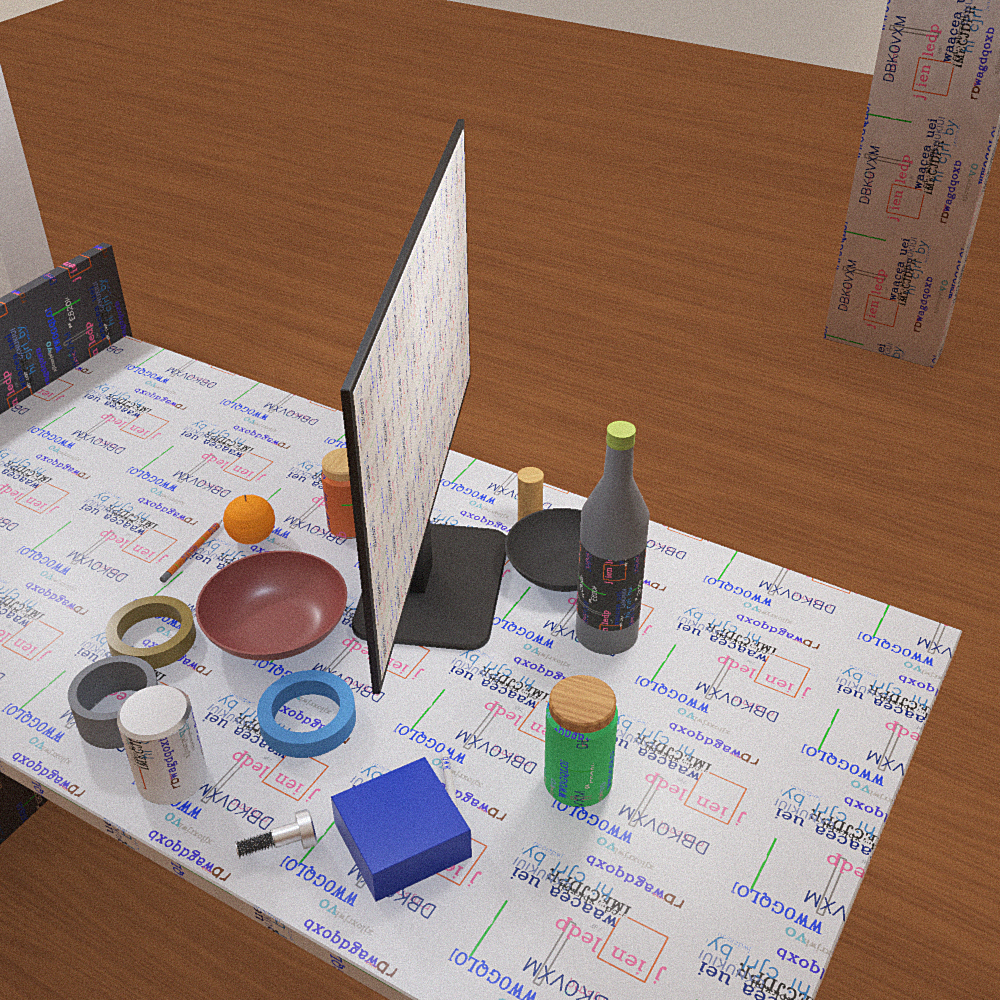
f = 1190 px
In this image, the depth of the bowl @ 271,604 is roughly 1.48 m.
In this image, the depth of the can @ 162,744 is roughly 1.19 m.
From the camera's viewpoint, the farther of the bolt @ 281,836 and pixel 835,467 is pixel 835,467.
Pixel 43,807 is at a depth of 2.18 m.
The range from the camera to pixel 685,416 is 3.15 m.
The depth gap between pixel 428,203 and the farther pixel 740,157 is 3.22 m.
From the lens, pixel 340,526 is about 1.56 m away.
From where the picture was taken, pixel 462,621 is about 1.44 m away.
